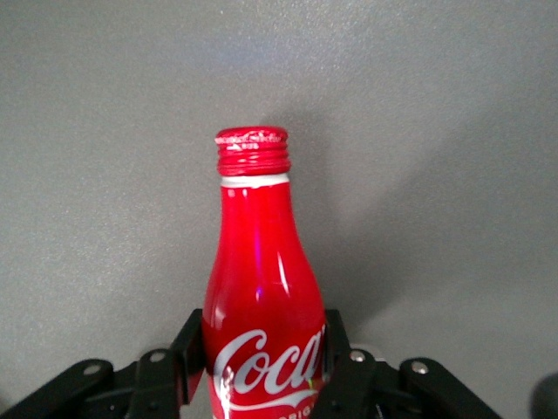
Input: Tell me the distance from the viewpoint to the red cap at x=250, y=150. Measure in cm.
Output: Around 11.2 cm.
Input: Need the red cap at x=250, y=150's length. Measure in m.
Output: Approximately 0.023 m.
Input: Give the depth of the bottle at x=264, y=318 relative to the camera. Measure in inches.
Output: Estimated at 4.4 in.
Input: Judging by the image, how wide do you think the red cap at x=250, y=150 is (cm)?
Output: Best guess: 1.6 cm.
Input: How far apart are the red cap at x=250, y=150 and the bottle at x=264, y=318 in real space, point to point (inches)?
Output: Somewhere around 2.2 in.
